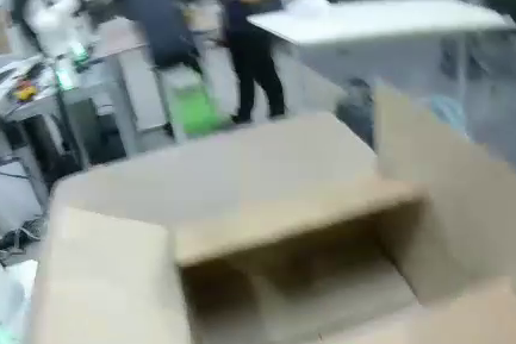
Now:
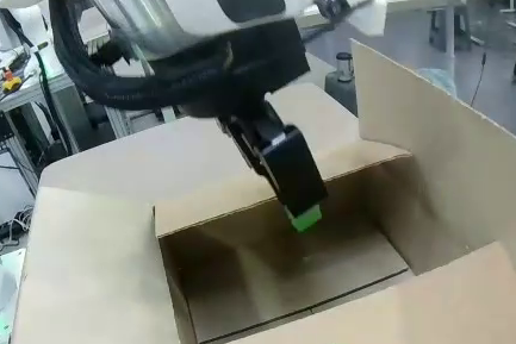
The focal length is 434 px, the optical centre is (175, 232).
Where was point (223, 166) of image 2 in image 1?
[238, 190]
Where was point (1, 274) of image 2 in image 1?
[11, 285]
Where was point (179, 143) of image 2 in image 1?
[194, 165]
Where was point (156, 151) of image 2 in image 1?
[171, 172]
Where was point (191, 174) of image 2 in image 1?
[206, 197]
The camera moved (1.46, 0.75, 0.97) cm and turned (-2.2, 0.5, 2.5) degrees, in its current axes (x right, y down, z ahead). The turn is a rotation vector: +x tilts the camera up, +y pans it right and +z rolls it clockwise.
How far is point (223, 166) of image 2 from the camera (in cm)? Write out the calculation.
Same point in image 1: (238, 190)
Lens distortion: small
Corrected for the turn = (238, 190) rotated by (2.2, -0.5, -2.5) degrees = (232, 171)
Disparity in x = 232 - 223 = 9 px, too small to triangulate
Depth by eye ≈ 67.6 cm
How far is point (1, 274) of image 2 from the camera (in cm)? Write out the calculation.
Same point in image 1: (11, 285)
Lens distortion: too large to triangulate
Depth by eye ≈ 87.2 cm
